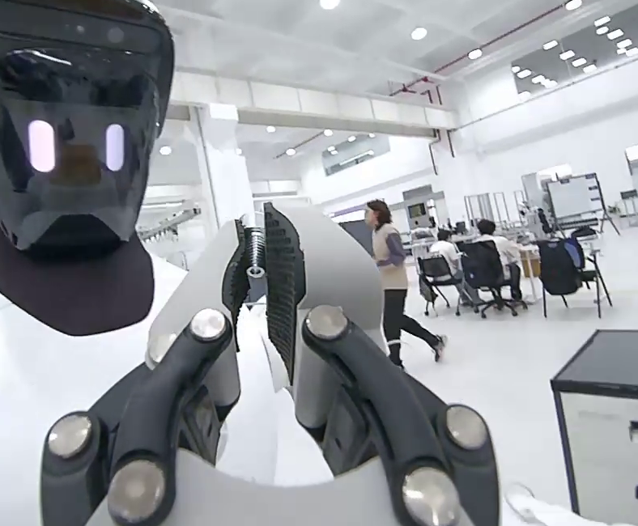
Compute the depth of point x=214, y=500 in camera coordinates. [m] About 0.060 m.
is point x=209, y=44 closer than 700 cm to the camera yes
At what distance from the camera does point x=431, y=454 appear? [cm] 6.7 cm or so.
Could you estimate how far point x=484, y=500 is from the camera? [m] About 0.067 m.
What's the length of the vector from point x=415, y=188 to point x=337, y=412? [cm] Approximately 670.1 cm.
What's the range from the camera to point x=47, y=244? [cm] 29.7 cm from the camera.
